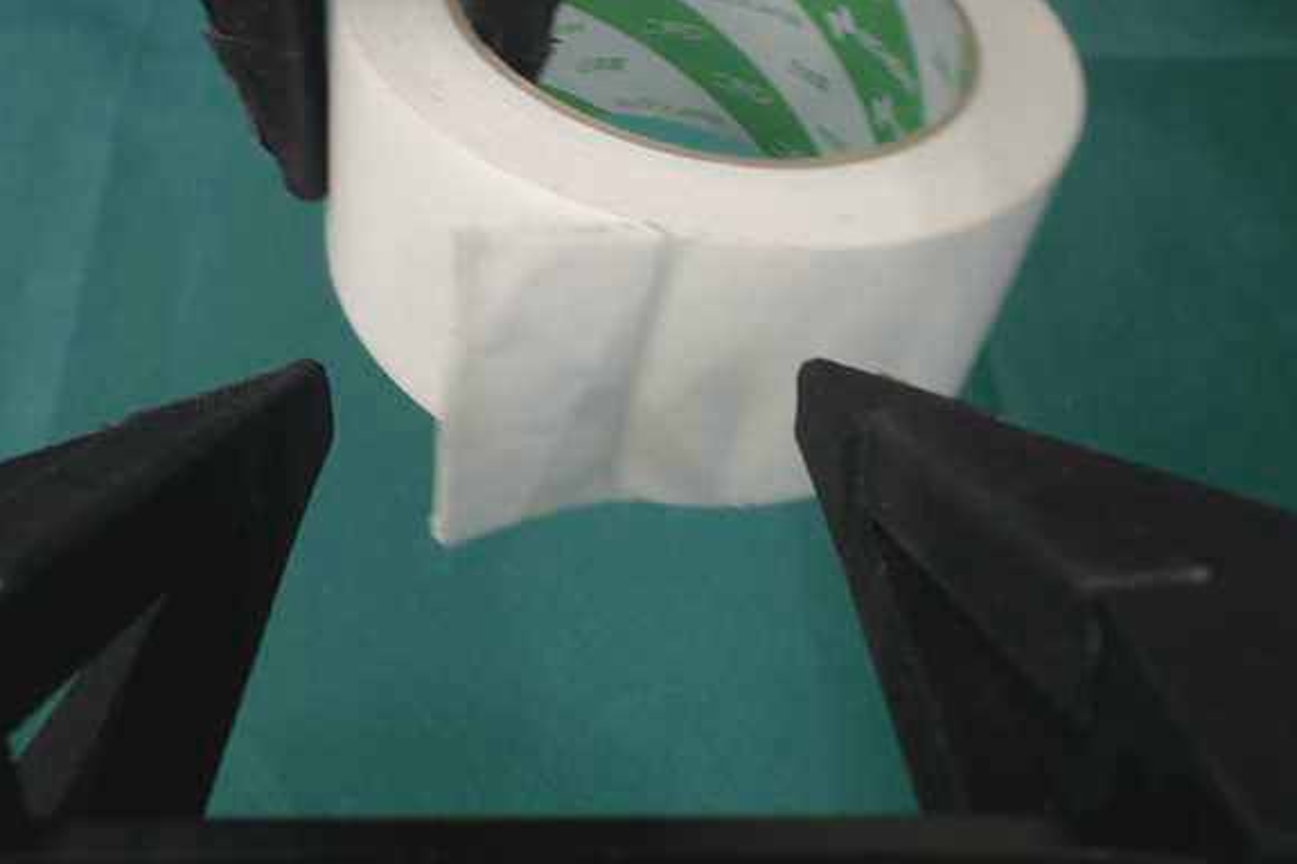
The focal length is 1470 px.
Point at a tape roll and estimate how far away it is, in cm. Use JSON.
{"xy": [650, 316], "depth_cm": 17.5}
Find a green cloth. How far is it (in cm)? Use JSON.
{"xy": [93, 253], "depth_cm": 40.4}
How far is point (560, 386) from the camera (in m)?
0.182
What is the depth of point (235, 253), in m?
0.408
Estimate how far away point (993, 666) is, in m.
0.123
